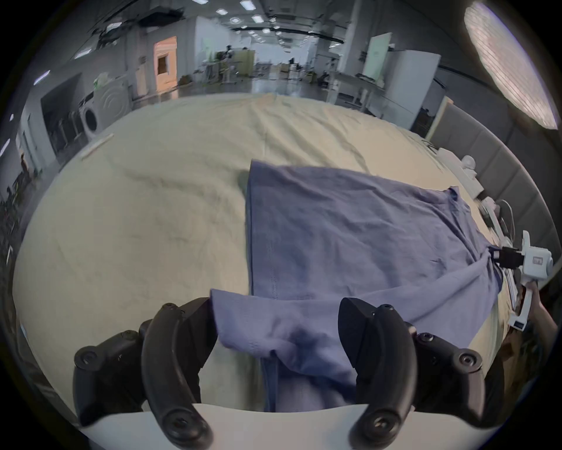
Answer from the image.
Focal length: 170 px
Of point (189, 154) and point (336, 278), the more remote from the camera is point (189, 154).
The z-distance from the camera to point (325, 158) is 0.274 metres.
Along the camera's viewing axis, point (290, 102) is 0.525 metres out.
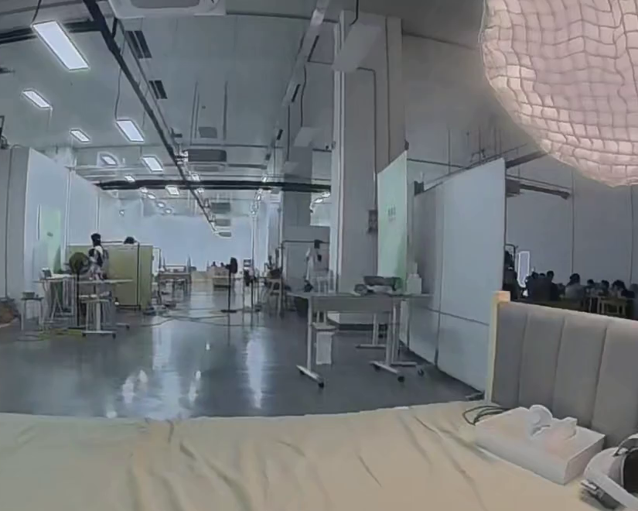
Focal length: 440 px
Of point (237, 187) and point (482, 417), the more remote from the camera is point (237, 187).
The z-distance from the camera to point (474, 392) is 3.176 metres.
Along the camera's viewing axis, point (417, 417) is 1.251 metres out.
